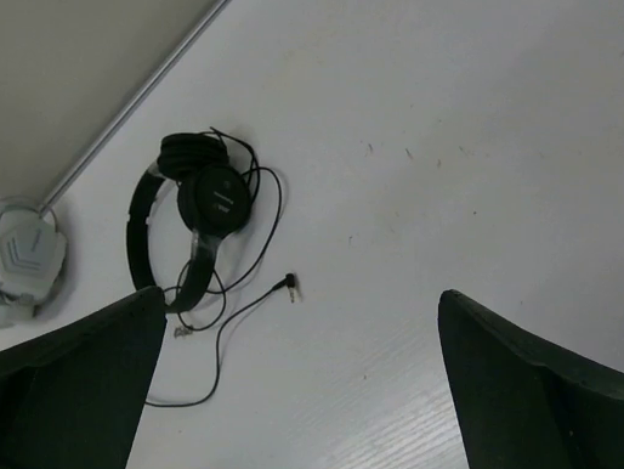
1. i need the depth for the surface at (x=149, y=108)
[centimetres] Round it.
approx. 61 centimetres
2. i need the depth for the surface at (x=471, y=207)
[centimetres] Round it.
approx. 35 centimetres
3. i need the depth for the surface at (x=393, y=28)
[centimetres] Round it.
approx. 43 centimetres
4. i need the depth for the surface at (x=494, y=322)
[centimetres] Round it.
approx. 11 centimetres
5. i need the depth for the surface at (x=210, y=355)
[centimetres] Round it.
approx. 46 centimetres
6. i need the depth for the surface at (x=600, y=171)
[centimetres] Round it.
approx. 31 centimetres
